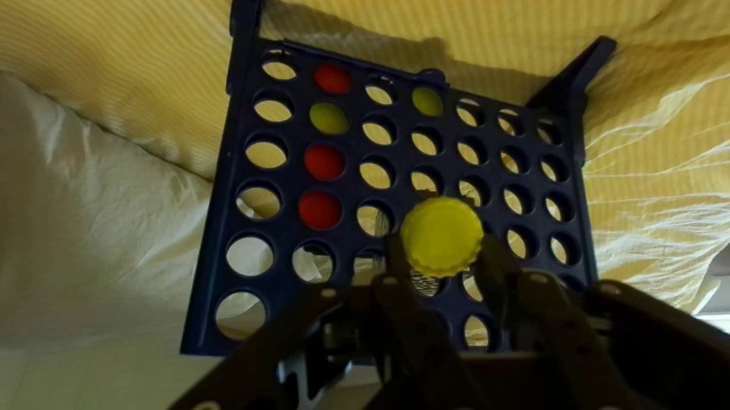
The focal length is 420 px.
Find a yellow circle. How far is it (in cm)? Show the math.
Position in the image: (328, 117)
Endpoints: (310, 118), (346, 118)
Apparent span = 346 - 310 = 36 px
Real span ≈ 2.3 cm
Depth = focal length · real span / apparent span = 420 · 2.3 / 36 = 26.8 cm
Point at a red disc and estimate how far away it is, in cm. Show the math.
Position in the image: (320, 208)
Endpoints: (298, 210), (341, 210)
Apparent span = 341 - 298 = 43 px
Real span ≈ 2.5 cm
Depth = focal length · real span / apparent span = 420 · 2.5 / 43 = 24.4 cm
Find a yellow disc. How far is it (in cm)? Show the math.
Position in the image: (442, 232)
Endpoints: (432, 198), (453, 275)
Apparent span = √((453 - 432)² + (275 - 198)²) = 80 px
Real span ≈ 3.2 cm
Depth = focal length · real span / apparent span = 420 · 3.2 / 80 = 16.8 cm
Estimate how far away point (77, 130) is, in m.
0.411
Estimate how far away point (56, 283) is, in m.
0.441
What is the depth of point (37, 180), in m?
0.397
